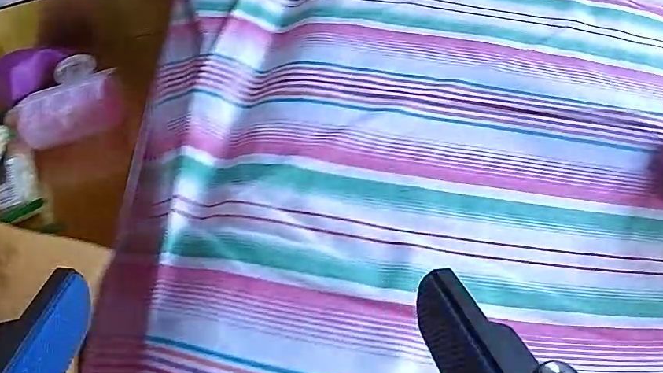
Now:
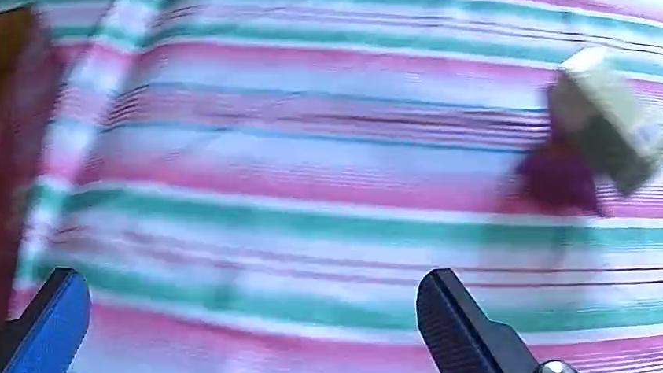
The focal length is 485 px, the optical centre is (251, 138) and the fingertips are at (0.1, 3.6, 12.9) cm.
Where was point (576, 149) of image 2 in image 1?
out of view
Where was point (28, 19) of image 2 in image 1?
out of view
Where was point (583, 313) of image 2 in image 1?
out of view
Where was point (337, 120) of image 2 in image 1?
[485, 108]
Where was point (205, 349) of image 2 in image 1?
[378, 328]
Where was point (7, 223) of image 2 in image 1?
[150, 194]
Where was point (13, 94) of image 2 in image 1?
[154, 61]
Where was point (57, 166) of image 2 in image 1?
[200, 138]
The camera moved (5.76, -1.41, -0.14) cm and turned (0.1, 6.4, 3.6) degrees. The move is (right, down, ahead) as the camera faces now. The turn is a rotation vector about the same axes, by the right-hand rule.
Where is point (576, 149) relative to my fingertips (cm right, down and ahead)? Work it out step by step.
Match in image 1: out of view, so can't triangulate
Estimated depth: about 20.6 cm
Right of the camera: about 16.5 cm
Down from the camera: about 0.5 cm
From the fingertips = (right, down, depth) - fingertips = (16.5, 0.5, 20.6) - (0.1, 3.6, 12.9) = (16.4, -3.1, 7.7) cm
Between the fingers? no
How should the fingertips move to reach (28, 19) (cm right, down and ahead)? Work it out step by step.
Match in image 1: out of view, so can't triangulate
Estimated depth: about 30.1 cm
Right of the camera: about -15.3 cm
Down from the camera: about -8.2 cm
From the fingertips = (right, down, depth) - fingertips = (-15.3, -8.2, 30.1) - (0.1, 3.6, 12.9) = (-15.4, -11.8, 17.2) cm
Between the fingers? no
